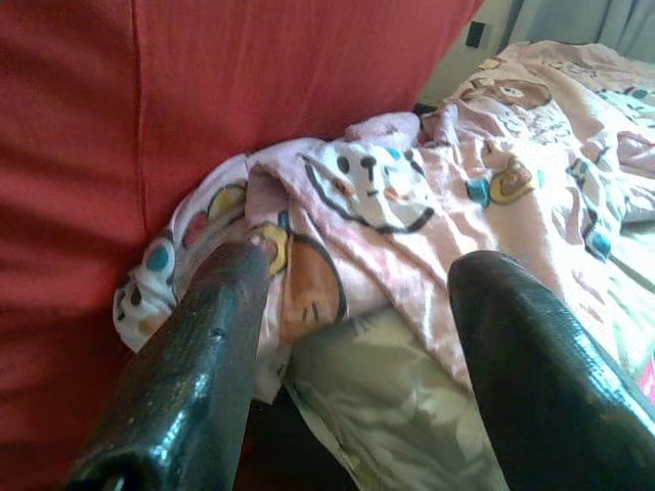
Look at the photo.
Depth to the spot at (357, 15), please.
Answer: It's 47.8 cm away.
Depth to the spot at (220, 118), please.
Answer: It's 43.9 cm away.
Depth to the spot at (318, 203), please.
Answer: It's 45.4 cm away.
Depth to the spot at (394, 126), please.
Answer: It's 62.6 cm away.
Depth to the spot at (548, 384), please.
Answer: It's 6.2 cm away.
